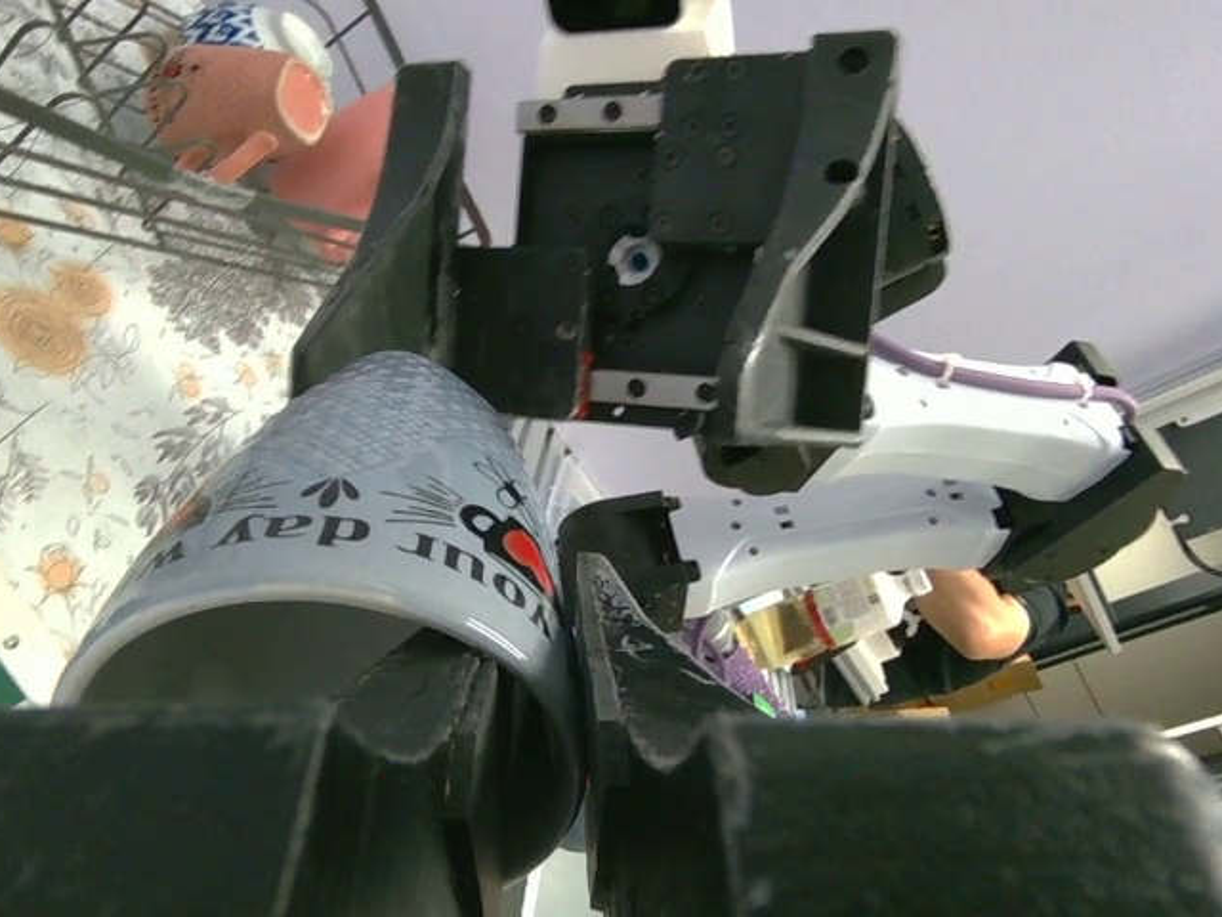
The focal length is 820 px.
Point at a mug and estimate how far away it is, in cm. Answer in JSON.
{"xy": [241, 104], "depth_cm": 45.3}
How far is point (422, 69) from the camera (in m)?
0.24
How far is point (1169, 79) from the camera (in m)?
0.60
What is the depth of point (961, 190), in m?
0.66
